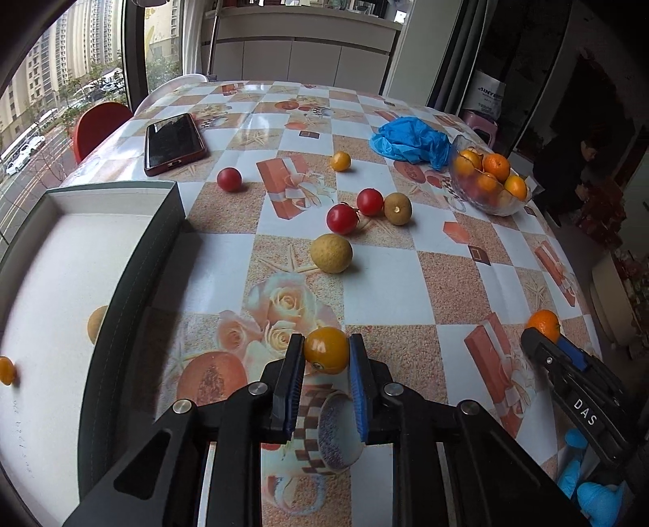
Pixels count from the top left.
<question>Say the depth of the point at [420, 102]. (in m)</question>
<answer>I'd estimate 1.175 m.</answer>
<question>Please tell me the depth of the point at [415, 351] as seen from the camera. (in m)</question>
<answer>The point at [415, 351] sits about 0.149 m away.</answer>
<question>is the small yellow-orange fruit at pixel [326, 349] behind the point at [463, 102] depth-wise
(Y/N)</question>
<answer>N</answer>
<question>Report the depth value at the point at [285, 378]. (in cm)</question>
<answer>Depth: 8.5 cm.</answer>
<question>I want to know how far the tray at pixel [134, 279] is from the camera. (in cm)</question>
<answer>Roughly 12.1 cm.</answer>
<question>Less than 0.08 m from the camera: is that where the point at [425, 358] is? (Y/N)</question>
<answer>N</answer>
